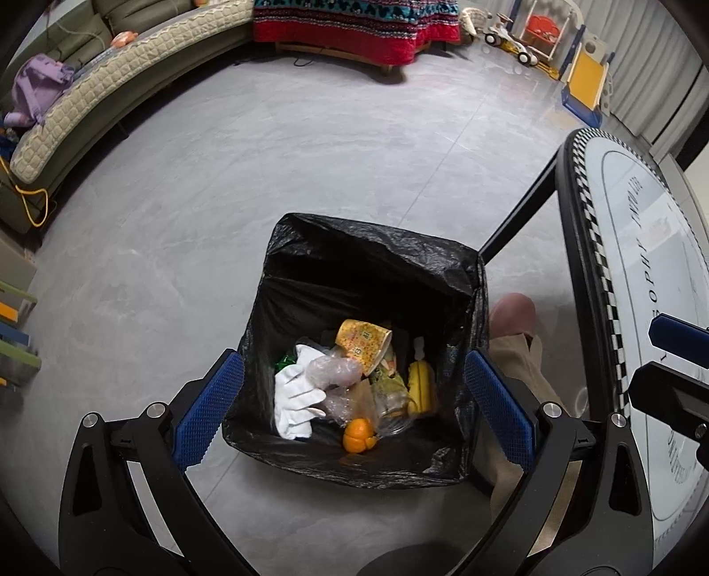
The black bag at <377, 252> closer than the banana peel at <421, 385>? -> Yes.
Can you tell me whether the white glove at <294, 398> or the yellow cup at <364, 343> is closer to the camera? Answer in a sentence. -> Of the white glove at <294, 398> and the yellow cup at <364, 343>, the camera is closer to the white glove.
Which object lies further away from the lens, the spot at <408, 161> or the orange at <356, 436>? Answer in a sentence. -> Between the orange at <356, 436> and the spot at <408, 161>, the one that lies farther from the camera is the spot at <408, 161>.
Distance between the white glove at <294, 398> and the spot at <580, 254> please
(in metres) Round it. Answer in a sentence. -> The white glove at <294, 398> and the spot at <580, 254> sit about 0.42 m from each other.
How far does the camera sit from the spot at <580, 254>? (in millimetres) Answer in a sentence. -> The spot at <580, 254> is at a depth of 178 mm.
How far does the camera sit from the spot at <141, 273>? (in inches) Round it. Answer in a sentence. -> The estimated depth of the spot at <141, 273> from the camera is 22 in.
